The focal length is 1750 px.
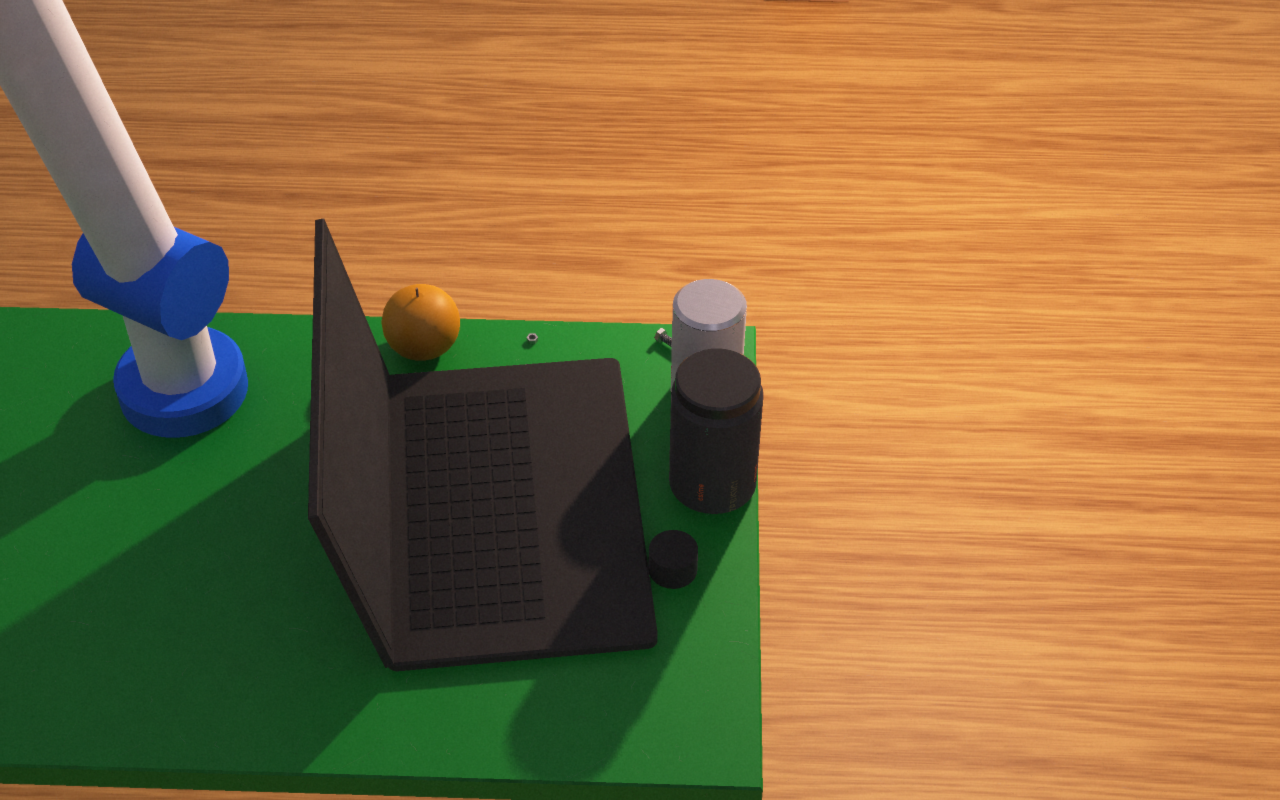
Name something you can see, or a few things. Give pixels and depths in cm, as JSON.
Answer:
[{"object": "cap", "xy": [673, 559], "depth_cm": 148.1}]

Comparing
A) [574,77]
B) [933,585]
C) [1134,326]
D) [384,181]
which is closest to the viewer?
[933,585]

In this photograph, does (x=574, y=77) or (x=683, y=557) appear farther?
(x=574, y=77)

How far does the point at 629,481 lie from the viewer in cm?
156.1

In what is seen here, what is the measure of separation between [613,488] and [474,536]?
0.13 meters

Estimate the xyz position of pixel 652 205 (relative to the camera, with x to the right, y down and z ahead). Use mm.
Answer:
(21, -331, 2985)

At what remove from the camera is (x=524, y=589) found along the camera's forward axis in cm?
147.9

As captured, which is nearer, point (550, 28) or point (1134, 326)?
point (1134, 326)

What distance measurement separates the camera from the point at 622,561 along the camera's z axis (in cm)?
150.0

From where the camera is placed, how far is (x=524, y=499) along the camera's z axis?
1545 mm

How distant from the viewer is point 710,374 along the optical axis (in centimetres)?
147.4

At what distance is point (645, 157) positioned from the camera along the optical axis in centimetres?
307.2

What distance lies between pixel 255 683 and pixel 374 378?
11.80 inches

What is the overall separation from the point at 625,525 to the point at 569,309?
1.31m

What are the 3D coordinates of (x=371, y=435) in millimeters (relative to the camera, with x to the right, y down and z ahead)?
(-232, 31, 1515)

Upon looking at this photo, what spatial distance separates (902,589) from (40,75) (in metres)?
1.49

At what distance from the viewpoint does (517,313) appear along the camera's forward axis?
280.7 centimetres

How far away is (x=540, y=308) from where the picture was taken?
9.235 feet
